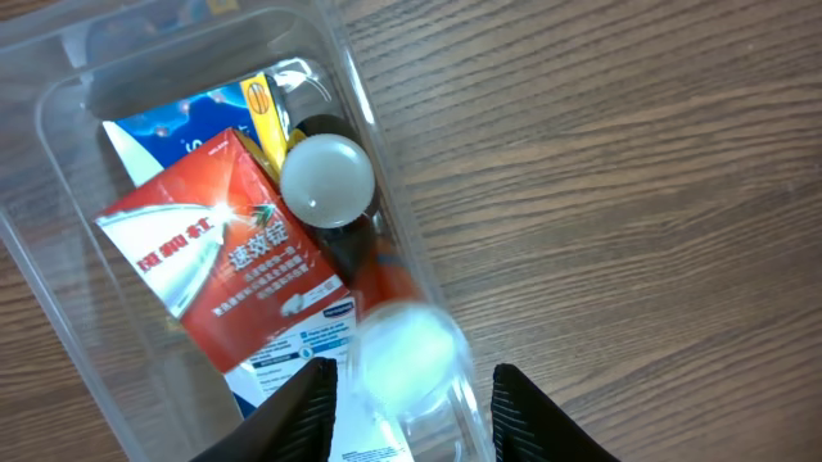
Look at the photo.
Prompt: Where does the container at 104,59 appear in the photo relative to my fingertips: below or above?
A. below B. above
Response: B.

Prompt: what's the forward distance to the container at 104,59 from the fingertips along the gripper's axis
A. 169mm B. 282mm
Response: A.

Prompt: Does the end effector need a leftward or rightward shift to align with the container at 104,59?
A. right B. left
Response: B.

